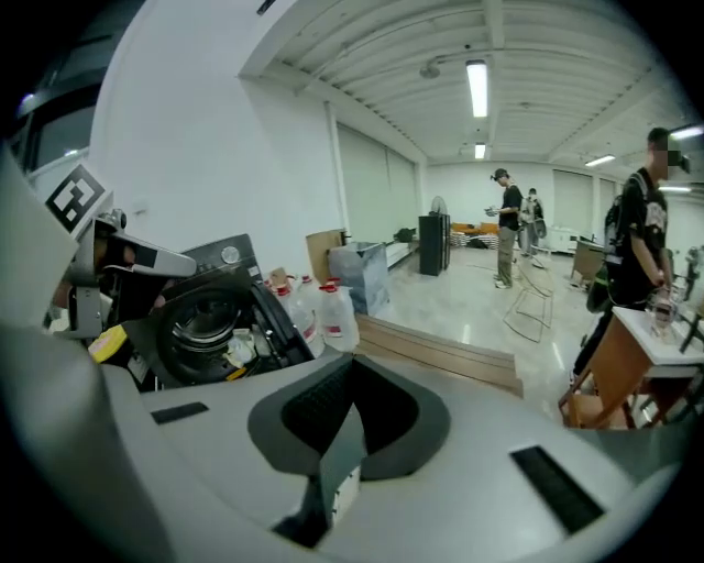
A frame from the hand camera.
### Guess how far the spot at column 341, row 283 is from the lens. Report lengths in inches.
approx. 76.1 in

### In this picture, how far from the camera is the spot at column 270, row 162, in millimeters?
approx. 1269 mm

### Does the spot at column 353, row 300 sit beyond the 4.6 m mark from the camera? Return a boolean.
false

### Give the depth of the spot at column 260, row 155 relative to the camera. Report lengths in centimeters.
approx. 118.2 cm

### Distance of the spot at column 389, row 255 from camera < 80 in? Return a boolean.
false

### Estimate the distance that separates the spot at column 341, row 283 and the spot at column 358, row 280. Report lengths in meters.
approx. 0.265 m

